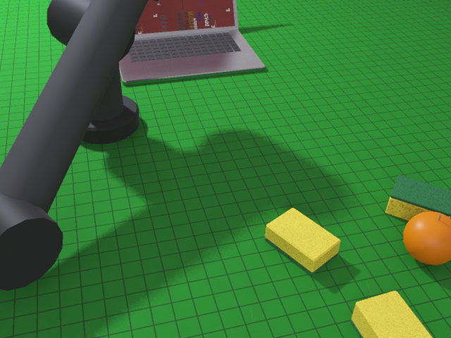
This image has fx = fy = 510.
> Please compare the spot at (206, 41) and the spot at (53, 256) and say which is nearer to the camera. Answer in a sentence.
The spot at (53, 256) is nearer.
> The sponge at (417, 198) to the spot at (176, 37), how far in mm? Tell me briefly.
approx 752 millimeters
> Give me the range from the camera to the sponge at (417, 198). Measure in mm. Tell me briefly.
Maybe 777 millimeters.
